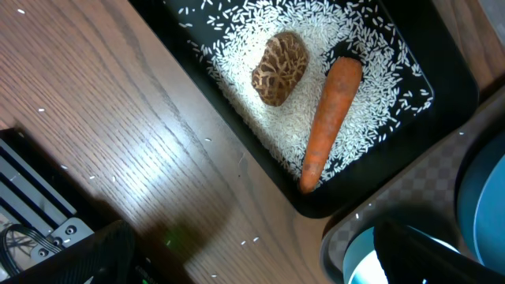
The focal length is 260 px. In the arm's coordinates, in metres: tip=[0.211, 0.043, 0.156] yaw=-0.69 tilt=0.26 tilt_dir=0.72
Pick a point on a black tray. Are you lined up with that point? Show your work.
Black tray: pixel (344, 192)
Where the gripper would land: (246, 146)
Gap right in the picture ~ 0.095 m
Gap up in the picture ~ -0.045 m
Picture right, in the arm's axes = (cos(yaw), sin(yaw)) = (cos(-0.69), sin(-0.69)) = (0.771, -0.637)
Picture up, in the arm's axes = (-sin(yaw), cos(yaw)) = (0.637, 0.771)
Move = gap right * picture right + gap up * picture up = 0.095 * (0.771, -0.637) + (-0.045) * (0.637, 0.771) = (0.045, -0.095) m
New position = tip + move = (0.211, 0.043) + (0.045, -0.095) = (0.256, -0.052) m
Distance to move = sqrt(0.045**2 + (-0.095)**2) = 0.105 m
Lined up (within 0.02 m)? 0.105 >= 0.02, so no
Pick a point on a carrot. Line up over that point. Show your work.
Carrot: pixel (344, 75)
Where the gripper would land: (246, 146)
Gap right in the picture ~ 0.081 m
Gap up in the picture ~ 0.065 m
Picture right, in the arm's axes = (cos(yaw), sin(yaw)) = (cos(-0.69), sin(-0.69)) = (0.771, -0.637)
Picture up, in the arm's axes = (-sin(yaw), cos(yaw)) = (0.637, 0.771)
Move = gap right * picture right + gap up * picture up = 0.081 * (0.771, -0.637) + 0.065 * (0.637, 0.771) = (0.104, -0.001) m
New position = tip + move = (0.211, 0.043) + (0.104, -0.001) = (0.315, 0.042) m
Distance to move = sqrt(0.104**2 + (-0.001)**2) = 0.104 m
Lined up before the move (within 0.02 m)? 0.104 >= 0.02, so no
